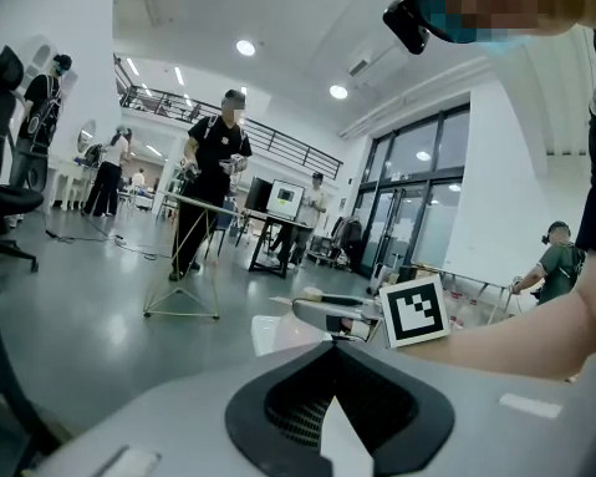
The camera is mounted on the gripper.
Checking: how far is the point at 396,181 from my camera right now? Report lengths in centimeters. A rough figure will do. 404 cm
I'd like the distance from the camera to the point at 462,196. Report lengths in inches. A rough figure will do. 88 in
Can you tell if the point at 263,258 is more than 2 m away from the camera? yep
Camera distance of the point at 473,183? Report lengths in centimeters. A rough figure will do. 209 cm
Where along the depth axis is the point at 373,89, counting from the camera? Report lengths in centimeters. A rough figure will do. 416 cm
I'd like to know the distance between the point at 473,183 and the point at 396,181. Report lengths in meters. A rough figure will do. 2.04 m
